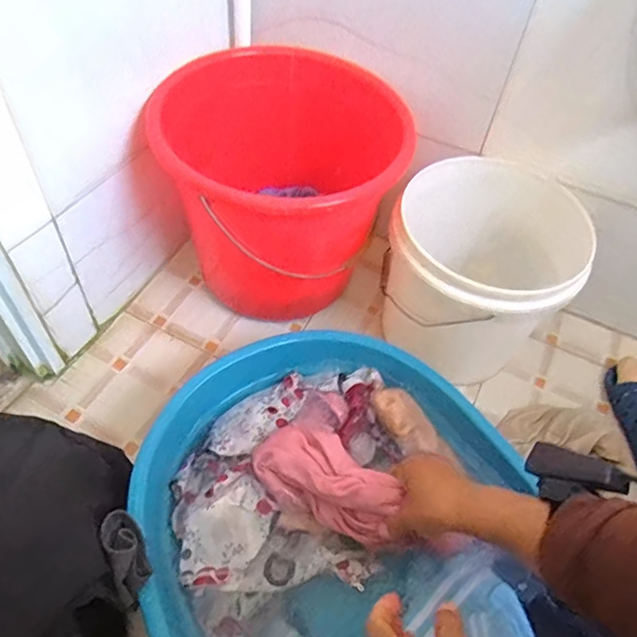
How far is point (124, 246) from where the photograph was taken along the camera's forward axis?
824mm

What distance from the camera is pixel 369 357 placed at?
26.88 inches

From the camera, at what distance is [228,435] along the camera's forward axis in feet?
2.07

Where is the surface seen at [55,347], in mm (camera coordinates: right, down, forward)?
(-371, 41, 738)

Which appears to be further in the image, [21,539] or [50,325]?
[50,325]

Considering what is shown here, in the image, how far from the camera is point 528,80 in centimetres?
69.0

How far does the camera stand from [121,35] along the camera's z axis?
0.81 m

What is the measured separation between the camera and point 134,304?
2.807 feet

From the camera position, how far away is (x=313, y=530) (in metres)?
0.57

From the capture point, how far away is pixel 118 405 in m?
0.74

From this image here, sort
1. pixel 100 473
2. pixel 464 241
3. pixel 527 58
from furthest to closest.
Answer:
pixel 464 241, pixel 527 58, pixel 100 473

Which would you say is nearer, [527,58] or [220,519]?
[220,519]

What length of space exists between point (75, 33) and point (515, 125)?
66.9cm

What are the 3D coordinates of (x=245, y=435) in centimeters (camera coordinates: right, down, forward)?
(-8.8, 14.2, 63.2)

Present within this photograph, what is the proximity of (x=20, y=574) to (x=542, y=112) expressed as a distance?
792 millimetres

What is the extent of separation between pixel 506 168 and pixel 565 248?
0.14 metres

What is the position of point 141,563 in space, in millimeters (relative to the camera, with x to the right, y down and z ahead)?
(-164, 227, 484)

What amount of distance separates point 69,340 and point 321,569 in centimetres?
48.1

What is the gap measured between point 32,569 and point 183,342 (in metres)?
0.41

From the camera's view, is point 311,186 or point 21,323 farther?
point 311,186

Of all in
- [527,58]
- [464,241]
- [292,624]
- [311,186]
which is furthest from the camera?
[311,186]

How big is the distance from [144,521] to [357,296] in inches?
19.80

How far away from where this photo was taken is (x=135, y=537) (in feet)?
1.66
